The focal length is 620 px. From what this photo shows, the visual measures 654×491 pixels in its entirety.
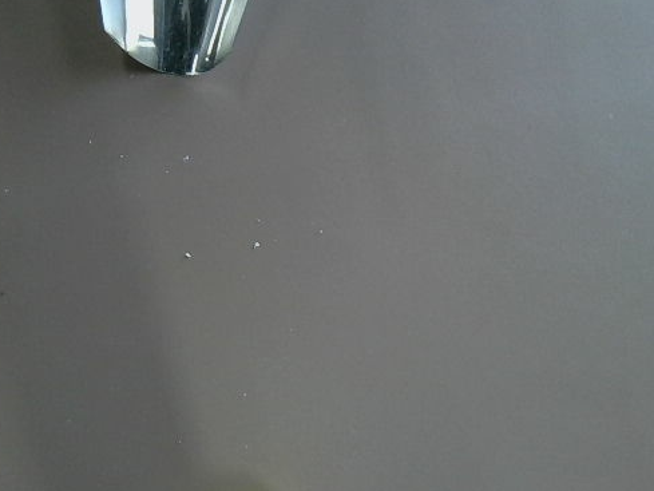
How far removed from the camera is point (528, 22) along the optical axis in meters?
0.36

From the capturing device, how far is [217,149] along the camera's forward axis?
351mm

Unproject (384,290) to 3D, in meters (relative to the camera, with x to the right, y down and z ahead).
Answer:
(0.034, 0.027, 0.363)

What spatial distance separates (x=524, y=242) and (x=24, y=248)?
288 millimetres

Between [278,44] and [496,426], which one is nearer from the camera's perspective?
[278,44]

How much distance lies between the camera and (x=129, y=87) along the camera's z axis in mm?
346

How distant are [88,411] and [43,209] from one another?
118 mm

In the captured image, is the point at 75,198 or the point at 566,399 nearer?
the point at 75,198

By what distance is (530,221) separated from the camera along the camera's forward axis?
366 mm

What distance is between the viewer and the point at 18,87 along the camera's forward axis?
342 mm

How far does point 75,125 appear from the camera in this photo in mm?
346

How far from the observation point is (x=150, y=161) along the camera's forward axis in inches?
13.76

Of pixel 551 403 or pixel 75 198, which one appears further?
pixel 551 403

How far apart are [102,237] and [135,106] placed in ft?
0.25

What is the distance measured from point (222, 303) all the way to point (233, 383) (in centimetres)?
4.8

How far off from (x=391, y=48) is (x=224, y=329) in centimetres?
18.8

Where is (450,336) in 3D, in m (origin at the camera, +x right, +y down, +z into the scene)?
(0.073, 0.054, 0.367)

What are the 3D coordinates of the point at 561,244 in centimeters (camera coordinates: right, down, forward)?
(13.9, -0.1, 36.8)

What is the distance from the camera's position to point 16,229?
0.35 metres

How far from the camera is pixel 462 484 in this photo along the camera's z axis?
374mm

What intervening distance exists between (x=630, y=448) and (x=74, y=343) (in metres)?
0.34
